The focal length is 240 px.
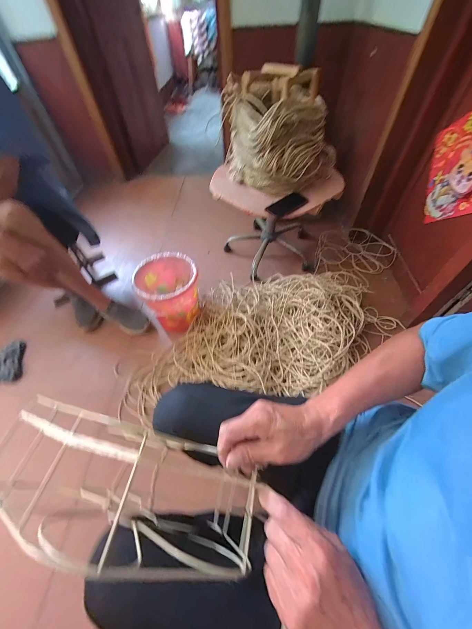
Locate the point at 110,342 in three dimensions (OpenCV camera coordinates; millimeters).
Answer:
(-545, 120, 1039)

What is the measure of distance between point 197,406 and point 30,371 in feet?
3.15

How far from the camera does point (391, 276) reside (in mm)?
1171

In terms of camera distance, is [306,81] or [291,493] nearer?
[291,493]

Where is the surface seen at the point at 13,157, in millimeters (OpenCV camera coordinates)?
(-681, -482, 735)

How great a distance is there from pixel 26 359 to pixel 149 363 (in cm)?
52.6

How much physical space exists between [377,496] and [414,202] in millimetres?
1273

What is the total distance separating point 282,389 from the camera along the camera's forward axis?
83.3 centimetres

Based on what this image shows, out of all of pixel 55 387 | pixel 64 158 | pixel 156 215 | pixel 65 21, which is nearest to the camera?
pixel 55 387

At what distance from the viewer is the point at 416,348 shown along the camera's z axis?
369 mm

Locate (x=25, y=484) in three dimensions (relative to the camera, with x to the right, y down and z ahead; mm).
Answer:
(-322, 259, 366)

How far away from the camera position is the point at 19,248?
68.2cm

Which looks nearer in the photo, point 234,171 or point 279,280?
point 234,171

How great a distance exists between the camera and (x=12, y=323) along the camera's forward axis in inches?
42.67

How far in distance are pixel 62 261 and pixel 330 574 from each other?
0.97 metres

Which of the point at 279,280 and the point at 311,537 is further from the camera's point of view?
the point at 279,280

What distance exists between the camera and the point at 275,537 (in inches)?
10.39

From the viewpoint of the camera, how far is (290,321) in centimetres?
97.2

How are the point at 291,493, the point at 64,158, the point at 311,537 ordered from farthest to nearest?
the point at 64,158
the point at 291,493
the point at 311,537

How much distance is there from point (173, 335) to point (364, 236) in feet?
3.65

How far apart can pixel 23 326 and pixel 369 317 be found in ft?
5.02

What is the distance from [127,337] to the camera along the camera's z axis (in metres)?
1.04

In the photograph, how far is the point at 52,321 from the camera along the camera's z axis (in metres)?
1.07
